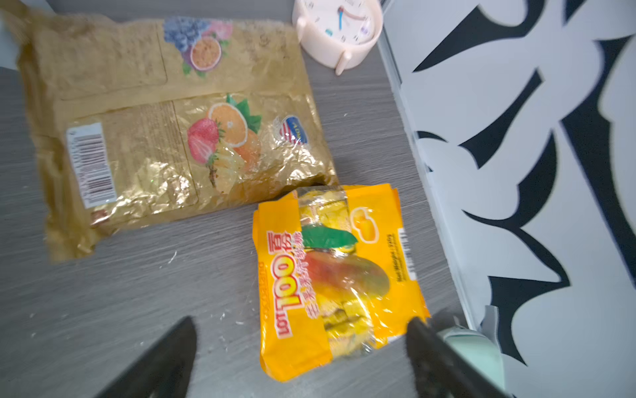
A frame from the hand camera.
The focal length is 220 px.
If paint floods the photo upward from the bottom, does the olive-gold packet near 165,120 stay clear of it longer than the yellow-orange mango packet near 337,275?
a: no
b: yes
b
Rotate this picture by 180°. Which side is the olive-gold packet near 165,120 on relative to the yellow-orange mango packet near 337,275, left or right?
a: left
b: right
b
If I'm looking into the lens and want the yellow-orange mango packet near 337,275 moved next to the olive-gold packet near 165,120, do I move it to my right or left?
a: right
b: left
a
